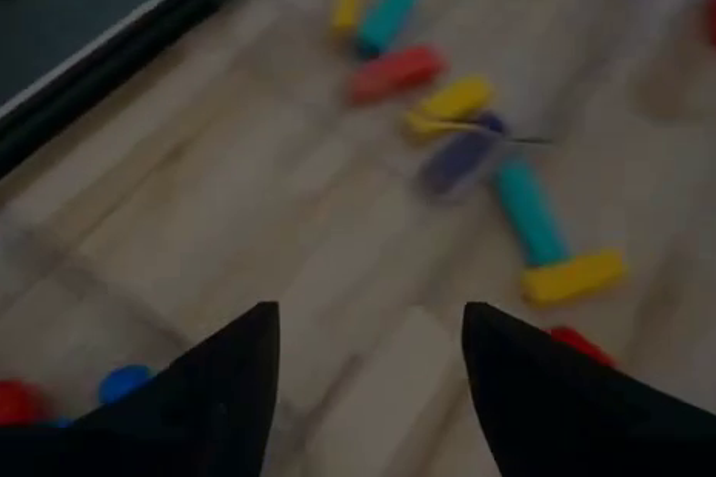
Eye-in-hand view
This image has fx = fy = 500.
(1) From the camera's view, which of left or right makes the statement 'the red block near <407, 68> lies to the ___ of the blue block near <516, 183>' untrue?
Solution: right
(2) In a top-to-bottom list of what's in the photo, would the red block near <407, 68> be placed ahead of the blue block near <516, 183>?
Solution: yes
(3) Putting the red block near <407, 68> and the blue block near <516, 183> in a lunchbox without changing their sideways order in the image, on which side does the red block near <407, 68> end up: left or right?
Solution: left
(4) A curtain is raised over the photo from its bottom edge. Which of the blue block near <516, 183> or the red block near <407, 68> gets covered first?
Solution: the blue block
